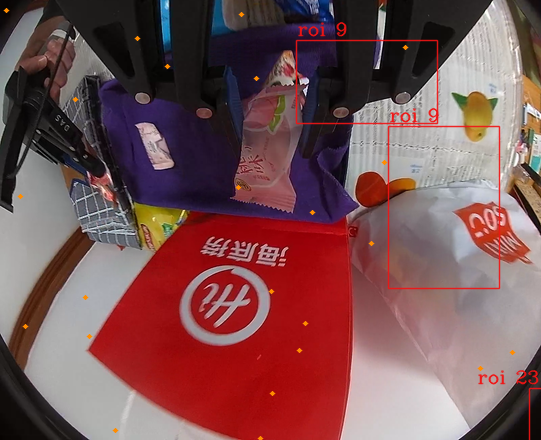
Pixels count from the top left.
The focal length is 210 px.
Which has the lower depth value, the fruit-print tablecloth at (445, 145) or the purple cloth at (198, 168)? fruit-print tablecloth
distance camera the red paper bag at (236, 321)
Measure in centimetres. 15.2
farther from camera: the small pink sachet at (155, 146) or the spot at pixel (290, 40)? small pink sachet at (155, 146)
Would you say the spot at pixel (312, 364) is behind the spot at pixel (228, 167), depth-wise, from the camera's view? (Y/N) N
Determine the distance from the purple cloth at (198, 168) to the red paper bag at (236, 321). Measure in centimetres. 20.2
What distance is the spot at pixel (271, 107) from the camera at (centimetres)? 9.6
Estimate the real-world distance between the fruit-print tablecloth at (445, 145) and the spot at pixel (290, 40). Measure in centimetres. 20.8
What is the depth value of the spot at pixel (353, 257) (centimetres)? 26.7
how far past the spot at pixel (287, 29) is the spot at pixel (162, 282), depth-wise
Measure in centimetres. 5.4
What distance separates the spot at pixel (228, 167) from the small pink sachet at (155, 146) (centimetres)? 11.2
